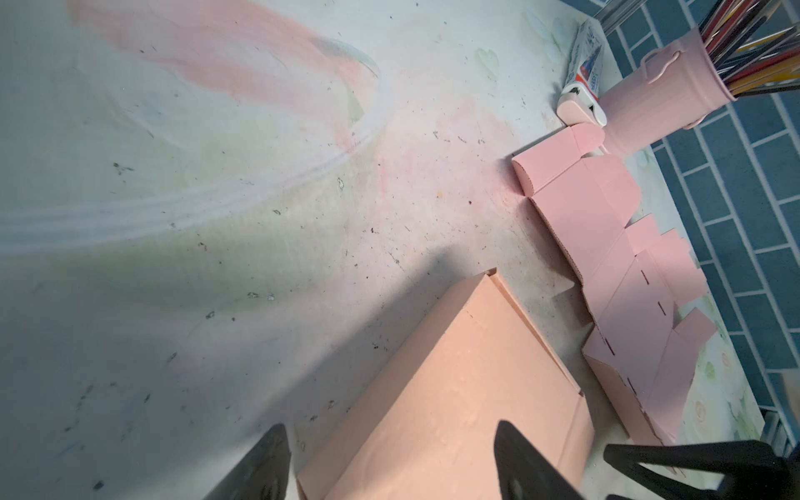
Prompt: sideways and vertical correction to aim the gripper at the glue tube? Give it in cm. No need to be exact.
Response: right: 24 / up: 10

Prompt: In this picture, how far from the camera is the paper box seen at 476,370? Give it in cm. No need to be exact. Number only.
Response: 16

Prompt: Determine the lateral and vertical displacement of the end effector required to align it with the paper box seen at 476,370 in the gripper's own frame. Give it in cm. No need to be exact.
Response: right: 5 / down: 3

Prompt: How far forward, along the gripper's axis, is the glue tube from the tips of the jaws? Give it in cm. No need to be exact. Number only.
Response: 33

